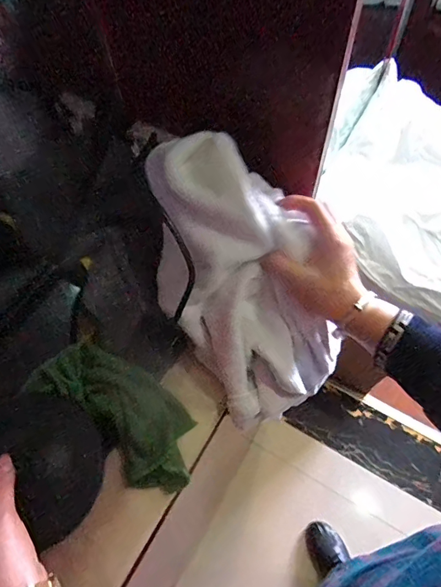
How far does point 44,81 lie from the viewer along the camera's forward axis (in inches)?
19.07

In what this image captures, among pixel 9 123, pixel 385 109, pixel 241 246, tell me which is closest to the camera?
pixel 241 246

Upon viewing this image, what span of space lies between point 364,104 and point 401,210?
0.917 ft

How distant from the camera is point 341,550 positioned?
3.520 ft

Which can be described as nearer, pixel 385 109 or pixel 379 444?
pixel 385 109

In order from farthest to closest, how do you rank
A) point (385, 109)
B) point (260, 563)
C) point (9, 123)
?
point (260, 563) → point (385, 109) → point (9, 123)

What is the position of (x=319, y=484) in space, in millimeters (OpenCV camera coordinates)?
(275, 534, 1181)

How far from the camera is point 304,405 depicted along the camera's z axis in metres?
1.286

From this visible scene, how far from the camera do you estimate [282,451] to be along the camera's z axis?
1.216 metres

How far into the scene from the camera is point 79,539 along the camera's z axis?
42.2 centimetres

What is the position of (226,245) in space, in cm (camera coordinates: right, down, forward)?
(0.6, -4.7, 41.4)

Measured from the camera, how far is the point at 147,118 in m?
0.500

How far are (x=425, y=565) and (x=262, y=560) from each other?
107.9 centimetres

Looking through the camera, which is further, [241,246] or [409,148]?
[409,148]

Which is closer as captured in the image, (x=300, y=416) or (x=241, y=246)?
(x=241, y=246)

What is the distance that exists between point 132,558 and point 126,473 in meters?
0.078

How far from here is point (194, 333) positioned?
458mm

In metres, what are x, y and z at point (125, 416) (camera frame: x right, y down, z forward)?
(-0.101, 0.131, 0.453)

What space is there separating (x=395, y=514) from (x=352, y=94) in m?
1.087

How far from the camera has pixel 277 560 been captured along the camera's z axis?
44.54 inches

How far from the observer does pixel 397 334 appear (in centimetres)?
39.5

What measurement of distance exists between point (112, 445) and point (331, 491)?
91.7 centimetres

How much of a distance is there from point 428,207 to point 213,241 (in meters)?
0.746
